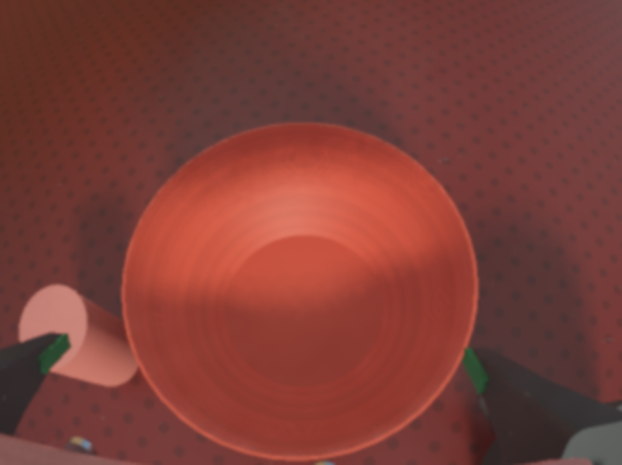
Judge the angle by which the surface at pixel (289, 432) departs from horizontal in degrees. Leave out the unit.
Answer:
59
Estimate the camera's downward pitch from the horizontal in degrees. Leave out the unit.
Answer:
65
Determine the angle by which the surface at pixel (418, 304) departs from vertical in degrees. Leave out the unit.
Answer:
43
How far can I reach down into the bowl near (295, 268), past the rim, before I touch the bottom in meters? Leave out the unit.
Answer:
0.06
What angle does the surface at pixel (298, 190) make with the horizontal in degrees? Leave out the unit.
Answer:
51
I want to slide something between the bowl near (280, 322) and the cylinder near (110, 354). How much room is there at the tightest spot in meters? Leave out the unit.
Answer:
0.02
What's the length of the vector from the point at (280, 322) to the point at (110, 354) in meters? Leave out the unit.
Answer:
0.09
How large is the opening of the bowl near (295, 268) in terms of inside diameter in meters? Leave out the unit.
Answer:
0.15
